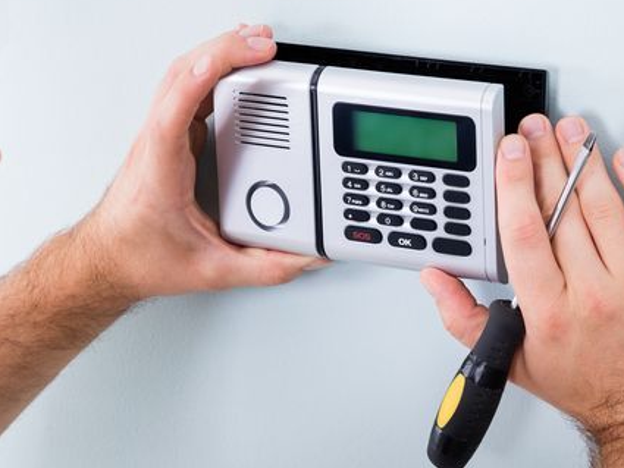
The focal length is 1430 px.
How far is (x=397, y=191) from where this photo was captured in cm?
82

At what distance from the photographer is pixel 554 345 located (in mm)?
803

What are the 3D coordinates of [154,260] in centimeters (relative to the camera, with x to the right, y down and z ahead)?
(-10, 2, 91)

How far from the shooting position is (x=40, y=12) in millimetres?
923

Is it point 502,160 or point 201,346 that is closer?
point 502,160

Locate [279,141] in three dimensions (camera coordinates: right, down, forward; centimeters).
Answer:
(-2, -5, 84)

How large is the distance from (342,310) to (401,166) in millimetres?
134

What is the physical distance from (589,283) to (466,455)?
0.41 feet

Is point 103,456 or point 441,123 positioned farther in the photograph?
point 103,456

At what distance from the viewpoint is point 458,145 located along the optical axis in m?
0.79

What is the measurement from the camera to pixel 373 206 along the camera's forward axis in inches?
33.0

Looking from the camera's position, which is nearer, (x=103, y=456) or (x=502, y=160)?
(x=502, y=160)

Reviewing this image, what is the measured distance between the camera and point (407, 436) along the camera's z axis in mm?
924

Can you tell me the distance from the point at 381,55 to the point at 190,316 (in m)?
0.24

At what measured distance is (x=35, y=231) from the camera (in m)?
1.00

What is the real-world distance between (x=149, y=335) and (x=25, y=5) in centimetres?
24

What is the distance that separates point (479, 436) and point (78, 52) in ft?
1.16

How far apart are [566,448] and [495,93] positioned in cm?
24

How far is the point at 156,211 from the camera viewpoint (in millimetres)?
878

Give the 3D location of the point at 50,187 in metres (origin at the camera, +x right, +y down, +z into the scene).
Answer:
(-0.18, -0.03, 0.98)

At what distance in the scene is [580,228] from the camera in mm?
793
